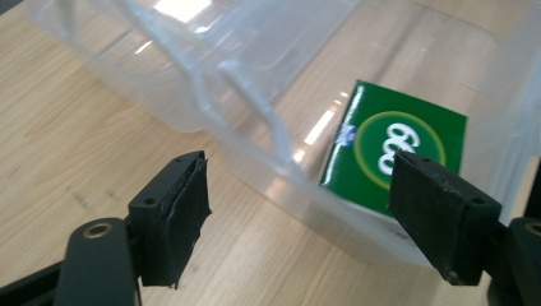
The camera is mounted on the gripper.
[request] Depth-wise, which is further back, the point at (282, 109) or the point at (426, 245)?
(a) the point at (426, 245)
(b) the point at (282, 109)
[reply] (b) the point at (282, 109)
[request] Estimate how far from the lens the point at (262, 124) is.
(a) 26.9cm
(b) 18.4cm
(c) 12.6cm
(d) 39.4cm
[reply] (a) 26.9cm
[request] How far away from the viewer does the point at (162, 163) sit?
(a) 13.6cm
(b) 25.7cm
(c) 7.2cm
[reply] (b) 25.7cm
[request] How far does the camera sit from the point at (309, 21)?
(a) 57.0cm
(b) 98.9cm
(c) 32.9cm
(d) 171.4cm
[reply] (c) 32.9cm
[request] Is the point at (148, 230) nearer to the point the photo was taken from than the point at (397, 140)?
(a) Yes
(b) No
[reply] (a) Yes
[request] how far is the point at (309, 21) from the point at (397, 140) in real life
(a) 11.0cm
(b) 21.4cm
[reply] (b) 21.4cm
